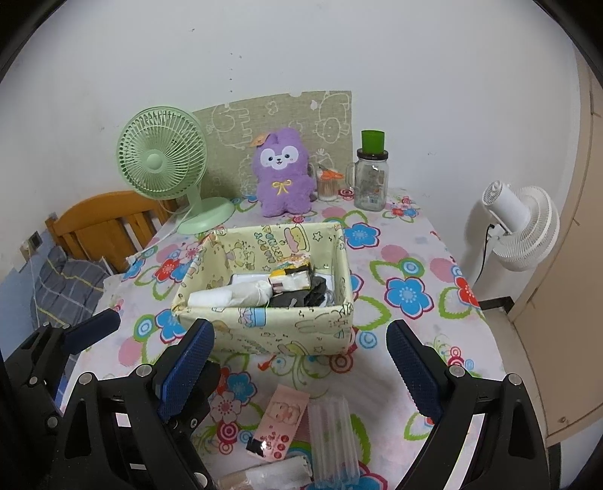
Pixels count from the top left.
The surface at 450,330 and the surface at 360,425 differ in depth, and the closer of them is the surface at 360,425.
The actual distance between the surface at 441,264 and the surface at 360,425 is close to 12 inches.
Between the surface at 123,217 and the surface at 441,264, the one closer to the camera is the surface at 441,264.
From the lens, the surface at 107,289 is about 22 inches away.
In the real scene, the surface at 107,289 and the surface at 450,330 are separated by 35 inches, point to point.
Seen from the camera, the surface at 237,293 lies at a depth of 9 inches.
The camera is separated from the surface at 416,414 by 8 inches.
